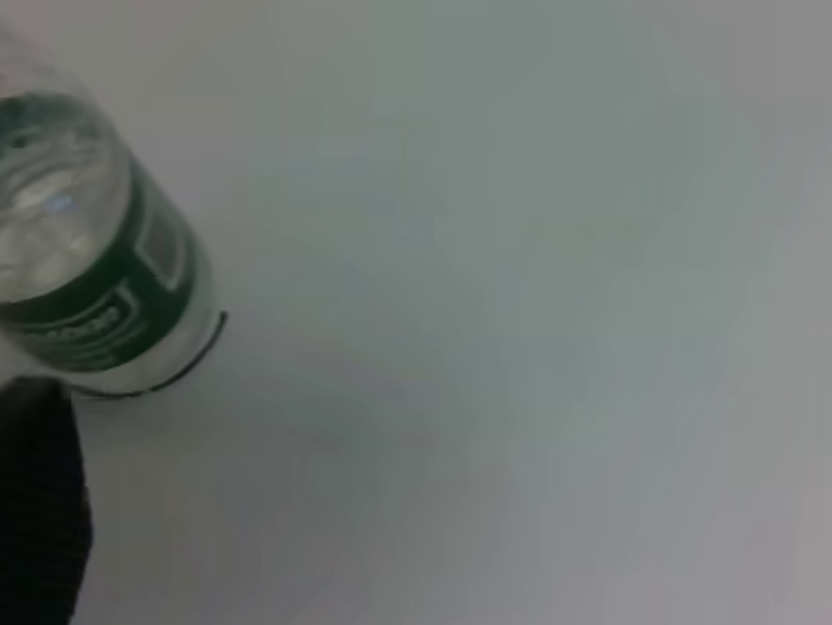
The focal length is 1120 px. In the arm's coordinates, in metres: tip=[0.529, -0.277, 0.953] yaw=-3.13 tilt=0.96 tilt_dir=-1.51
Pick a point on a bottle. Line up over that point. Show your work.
Bottle: at (51, 227)
Going straight down, the gripper lands: below the picture
Error right in the picture ≈ -0.113 m
Error up in the picture ≈ 0.098 m
Picture right, in the arm's axes = (cos(yaw), sin(yaw)) = (cos(-3.13), sin(-3.13)) = (-1.000, -0.012)
Picture up, in the arm's axes = (-sin(yaw), cos(yaw)) = (0.012, -1.000)
Move = error right * picture right + error up * picture up = -0.113 * (-1.000, -0.012) + 0.098 * (0.012, -1.000) = (0.114, -0.097) m
New position = tip + move = (0.529, -0.277) + (0.114, -0.097) = (0.643, -0.374) m
Distance to move = sqrt(0.114^2 + (-0.097)^2) = 0.150 m
Already lined up (within 0.02 m)? 0.150 >= 0.02, so no
